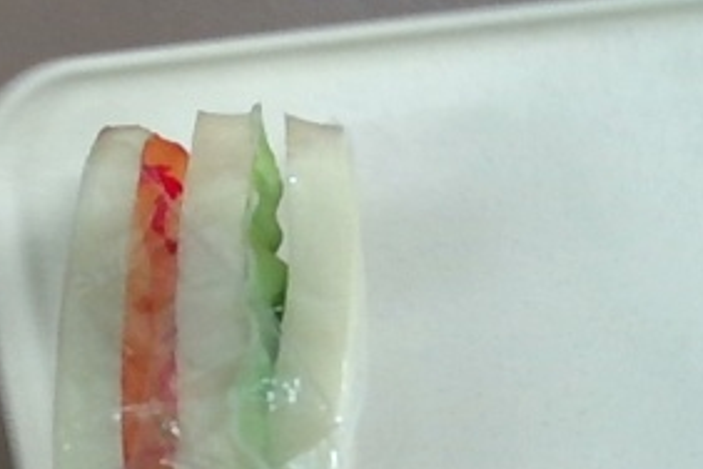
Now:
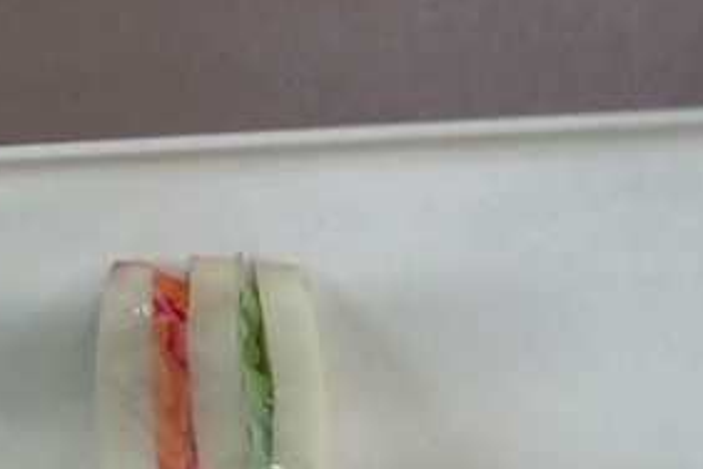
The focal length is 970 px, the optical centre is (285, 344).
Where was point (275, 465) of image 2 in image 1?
moved
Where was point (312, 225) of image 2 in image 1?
[380, 115]
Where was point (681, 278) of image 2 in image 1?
out of view
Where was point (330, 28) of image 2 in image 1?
out of view
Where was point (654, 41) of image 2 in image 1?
out of view
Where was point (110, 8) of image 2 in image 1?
out of view
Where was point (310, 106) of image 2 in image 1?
out of view
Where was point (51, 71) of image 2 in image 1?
out of view
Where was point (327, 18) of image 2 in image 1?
out of view
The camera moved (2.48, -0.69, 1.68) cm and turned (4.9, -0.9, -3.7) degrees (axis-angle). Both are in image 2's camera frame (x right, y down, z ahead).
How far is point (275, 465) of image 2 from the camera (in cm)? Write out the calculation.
In image 1: it moved, so can't triangulate
Depth ≈ 20.6 cm
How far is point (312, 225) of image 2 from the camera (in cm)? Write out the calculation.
In image 1: (380, 115)
Lens distortion: small
Without the rotation = (380, 115) rotated by (-4.9, 0.9, 3.7) degrees = (405, 208)
Disparity in x = 405 - 312 = 93 px
Pixels from centre = 405 - 285 = 120 px
Depth = (focal length × move right - pixels from centre × move ahead) / disparity = (970 × 2.48 - 120 × 1.68) / 93 = (2405.6 - 201.6) / 93 = 2204 / 93 = 23.7 cm
